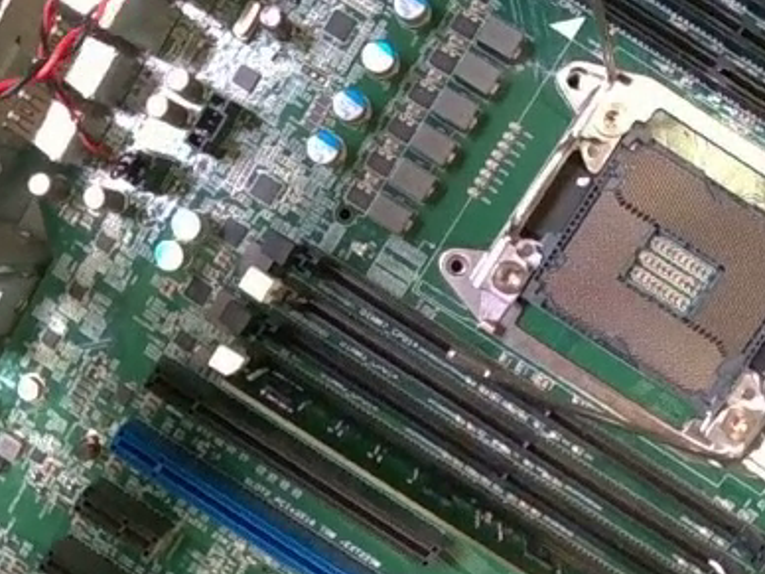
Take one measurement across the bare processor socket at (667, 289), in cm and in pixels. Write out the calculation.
Real size ≈ 7.8 cm
Edges: (595, 400), (762, 144)
Size in pixels = √((762 − 595)² + (400 − 144)²) = 306 px
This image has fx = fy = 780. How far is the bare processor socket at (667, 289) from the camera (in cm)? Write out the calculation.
Distance = focal length × real size / size in pixels = 780 × 7.8 / 306 = 19.9 cm
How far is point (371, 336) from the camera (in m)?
0.206
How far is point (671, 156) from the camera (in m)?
0.196
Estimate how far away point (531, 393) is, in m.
0.205
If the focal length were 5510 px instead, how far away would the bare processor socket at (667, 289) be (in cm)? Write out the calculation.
Distance = focal length × real size / size in pixels = 5510 × 7.8 / 306 = 140.5 cm
